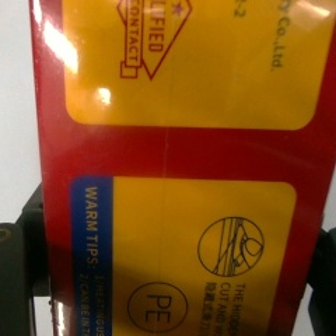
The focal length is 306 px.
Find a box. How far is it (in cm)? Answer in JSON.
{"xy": [181, 140], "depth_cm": 6.1}
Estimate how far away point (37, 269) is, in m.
0.08
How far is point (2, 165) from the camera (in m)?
0.24
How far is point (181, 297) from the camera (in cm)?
7.4
